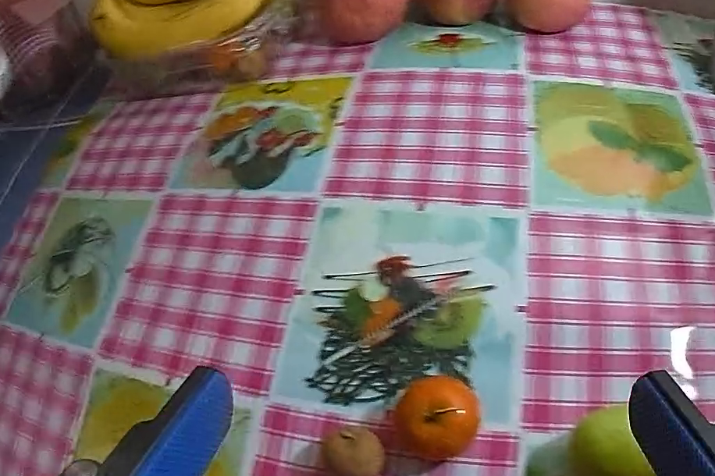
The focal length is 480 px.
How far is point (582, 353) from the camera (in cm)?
22.0
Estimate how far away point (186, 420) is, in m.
0.08
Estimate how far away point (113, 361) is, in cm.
23.4
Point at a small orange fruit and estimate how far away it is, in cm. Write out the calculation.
Pixel: (436, 417)
Edge pixels: (399, 398), (475, 436)
Apparent span = √((475 - 399)² + (436 - 398)²) = 85 px
Physical span ≈ 3.5 cm
Depth = focal length × physical span / apparent span = 480 × 3.5 / 85 = 19.8 cm
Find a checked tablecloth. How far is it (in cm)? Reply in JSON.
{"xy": [435, 132], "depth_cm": 30.7}
